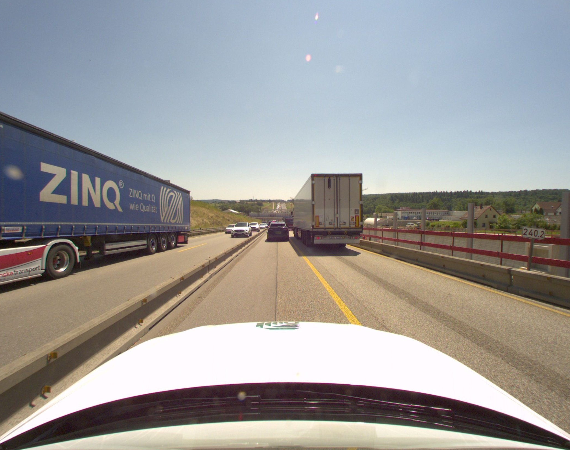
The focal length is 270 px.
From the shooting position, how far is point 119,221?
400 inches

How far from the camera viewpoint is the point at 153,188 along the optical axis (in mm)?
13171

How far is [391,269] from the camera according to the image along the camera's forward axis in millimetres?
8701

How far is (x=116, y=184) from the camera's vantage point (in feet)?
32.9

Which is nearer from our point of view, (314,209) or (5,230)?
(5,230)

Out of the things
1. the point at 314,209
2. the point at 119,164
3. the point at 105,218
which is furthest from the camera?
the point at 314,209

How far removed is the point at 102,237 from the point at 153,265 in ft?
7.87

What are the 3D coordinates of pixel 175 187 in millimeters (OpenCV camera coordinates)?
(-6696, -2284, 15992)

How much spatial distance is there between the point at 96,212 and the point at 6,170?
3080 mm

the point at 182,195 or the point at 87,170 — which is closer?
the point at 87,170

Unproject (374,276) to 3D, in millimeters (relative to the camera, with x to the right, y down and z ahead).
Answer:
(2475, 1407, 7468)

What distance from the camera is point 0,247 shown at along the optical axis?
6243 mm

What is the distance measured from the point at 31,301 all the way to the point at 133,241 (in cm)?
653

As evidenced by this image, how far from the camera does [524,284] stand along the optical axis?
18.5ft

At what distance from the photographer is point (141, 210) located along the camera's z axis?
467 inches

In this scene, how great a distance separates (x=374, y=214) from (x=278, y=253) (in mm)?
20225

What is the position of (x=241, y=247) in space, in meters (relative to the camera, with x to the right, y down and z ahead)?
(-2.32, 1.19, 14.08)

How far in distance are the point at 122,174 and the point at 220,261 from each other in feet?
18.4

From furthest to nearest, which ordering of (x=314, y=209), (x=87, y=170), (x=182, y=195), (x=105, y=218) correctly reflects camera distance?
(x=182, y=195) > (x=314, y=209) > (x=105, y=218) > (x=87, y=170)

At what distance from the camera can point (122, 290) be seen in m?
6.05

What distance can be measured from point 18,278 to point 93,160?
4.34 metres

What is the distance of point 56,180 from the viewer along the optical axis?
7.16 m

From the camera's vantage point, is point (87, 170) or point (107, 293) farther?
point (87, 170)
